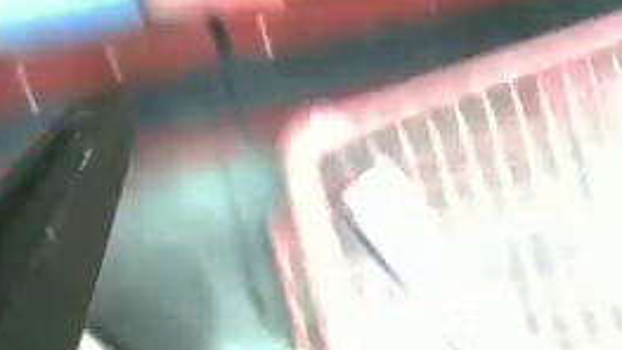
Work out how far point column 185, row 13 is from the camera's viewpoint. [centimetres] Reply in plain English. Relative to the camera, point column 185, row 13 sits at a depth of 68.4 cm.
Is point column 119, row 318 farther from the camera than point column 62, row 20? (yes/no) Yes.
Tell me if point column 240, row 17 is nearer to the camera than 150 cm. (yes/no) Yes.
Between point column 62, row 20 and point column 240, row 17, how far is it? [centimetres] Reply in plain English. The straight-line distance between point column 240, row 17 and point column 62, row 20 is 15.2 cm.
